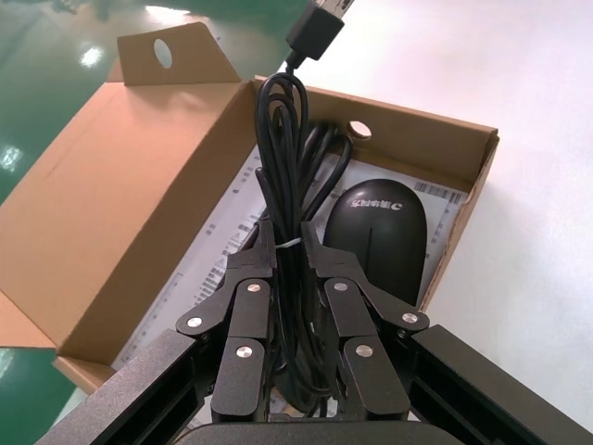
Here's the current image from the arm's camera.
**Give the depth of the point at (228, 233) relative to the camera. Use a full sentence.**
Looking through the camera, the point at (228, 233) is about 30.3cm away.

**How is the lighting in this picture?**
Bright, with glare on the floor

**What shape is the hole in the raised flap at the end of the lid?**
The hole is oval.

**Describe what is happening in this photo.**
A black gripper is holding a bundled black cable with a USB plug above an open cardboard box. A black computer mouse and some white printed material lie in the box. The box rests on a pale surface, with a shiny green floor visible beyond it.

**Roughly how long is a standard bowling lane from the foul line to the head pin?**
It is 60 feet long, or about 18.3 metres.

